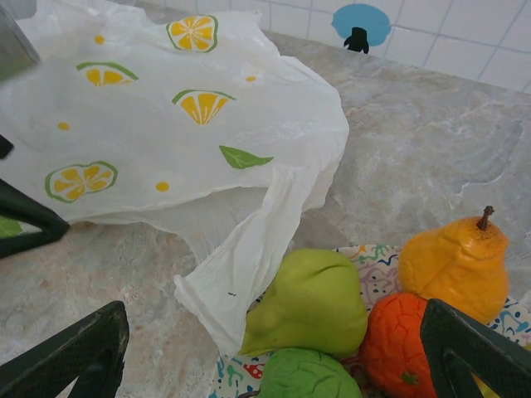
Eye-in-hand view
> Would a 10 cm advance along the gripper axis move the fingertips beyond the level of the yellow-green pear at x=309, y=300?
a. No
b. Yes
b
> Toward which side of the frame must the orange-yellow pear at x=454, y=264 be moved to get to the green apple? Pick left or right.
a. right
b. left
b
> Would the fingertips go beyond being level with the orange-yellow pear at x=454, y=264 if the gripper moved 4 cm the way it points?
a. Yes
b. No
b
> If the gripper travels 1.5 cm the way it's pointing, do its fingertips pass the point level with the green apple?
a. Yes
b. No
b
